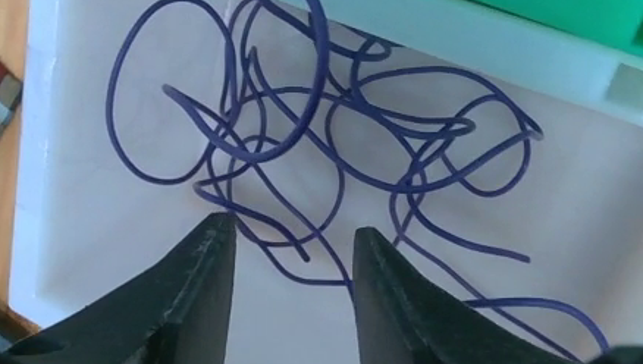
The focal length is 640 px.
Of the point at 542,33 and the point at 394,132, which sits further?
the point at 394,132

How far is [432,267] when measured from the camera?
0.211 meters

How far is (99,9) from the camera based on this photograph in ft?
0.475

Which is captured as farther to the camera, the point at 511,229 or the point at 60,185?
the point at 511,229

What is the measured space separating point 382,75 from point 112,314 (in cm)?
12.6

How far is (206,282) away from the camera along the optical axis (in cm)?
10.6

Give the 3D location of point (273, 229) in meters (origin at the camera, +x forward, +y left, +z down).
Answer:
(0.222, 0.017, 0.016)

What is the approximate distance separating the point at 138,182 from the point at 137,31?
48mm

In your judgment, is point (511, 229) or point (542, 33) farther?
point (511, 229)

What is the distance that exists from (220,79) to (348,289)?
0.270 feet

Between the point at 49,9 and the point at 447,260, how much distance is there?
13.9 centimetres

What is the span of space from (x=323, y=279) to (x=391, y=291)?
11.7 cm

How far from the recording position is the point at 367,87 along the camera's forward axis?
7.69 inches

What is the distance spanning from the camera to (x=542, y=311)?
202 millimetres

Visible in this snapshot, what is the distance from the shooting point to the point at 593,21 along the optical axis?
0.099 metres

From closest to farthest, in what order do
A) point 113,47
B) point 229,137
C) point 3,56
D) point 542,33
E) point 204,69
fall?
point 542,33 < point 113,47 < point 204,69 < point 229,137 < point 3,56

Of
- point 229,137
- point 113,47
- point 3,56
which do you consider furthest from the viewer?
point 3,56

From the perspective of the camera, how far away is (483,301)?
207mm

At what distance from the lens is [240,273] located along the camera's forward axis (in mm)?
210

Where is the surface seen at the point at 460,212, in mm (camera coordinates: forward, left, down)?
(201, -43, 9)

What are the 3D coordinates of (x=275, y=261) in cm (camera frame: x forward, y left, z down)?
(21.7, 1.6, 2.7)

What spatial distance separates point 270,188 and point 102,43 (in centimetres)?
8.3

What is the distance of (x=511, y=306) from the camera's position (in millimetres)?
205
